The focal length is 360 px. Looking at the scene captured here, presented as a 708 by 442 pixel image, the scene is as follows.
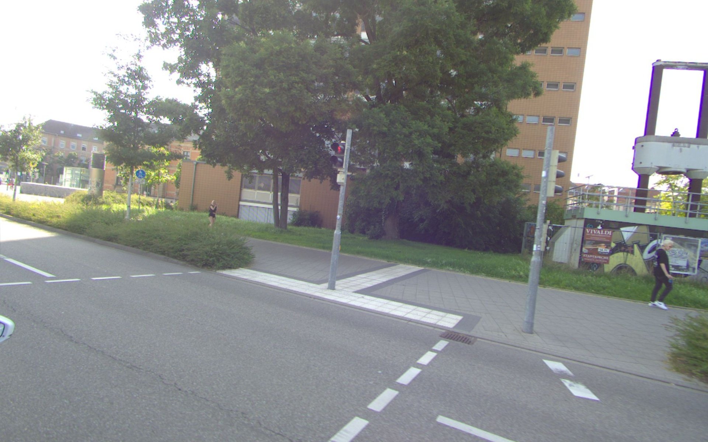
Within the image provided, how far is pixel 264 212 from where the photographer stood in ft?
106

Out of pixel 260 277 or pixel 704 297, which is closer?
pixel 260 277

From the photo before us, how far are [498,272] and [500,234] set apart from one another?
11926mm

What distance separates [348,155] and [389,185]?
23.2 ft

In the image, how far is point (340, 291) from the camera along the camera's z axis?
8191 mm

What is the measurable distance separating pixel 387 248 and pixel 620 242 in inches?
357

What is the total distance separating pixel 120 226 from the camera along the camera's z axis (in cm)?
1192

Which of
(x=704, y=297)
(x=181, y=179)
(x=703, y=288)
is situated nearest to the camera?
(x=704, y=297)

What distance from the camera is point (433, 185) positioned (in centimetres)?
1602

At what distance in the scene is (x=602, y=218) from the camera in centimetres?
1392

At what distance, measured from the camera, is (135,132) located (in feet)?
39.7

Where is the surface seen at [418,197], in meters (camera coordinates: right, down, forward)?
(4.29, -2.23, 24.93)

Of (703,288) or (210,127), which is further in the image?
(210,127)

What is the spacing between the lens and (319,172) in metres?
16.6

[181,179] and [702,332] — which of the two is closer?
[702,332]

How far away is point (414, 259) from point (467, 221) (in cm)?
900

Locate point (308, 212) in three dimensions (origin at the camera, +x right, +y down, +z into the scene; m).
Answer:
(-4.06, -1.52, 31.13)

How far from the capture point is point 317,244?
1650cm

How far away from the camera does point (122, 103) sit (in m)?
11.3

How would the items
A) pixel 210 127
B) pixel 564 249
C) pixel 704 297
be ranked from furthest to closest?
1. pixel 210 127
2. pixel 564 249
3. pixel 704 297

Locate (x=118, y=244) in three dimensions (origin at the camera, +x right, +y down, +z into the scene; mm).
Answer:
(-7214, 405, 11055)

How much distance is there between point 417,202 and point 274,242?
14038mm

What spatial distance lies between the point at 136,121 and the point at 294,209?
65.7 feet
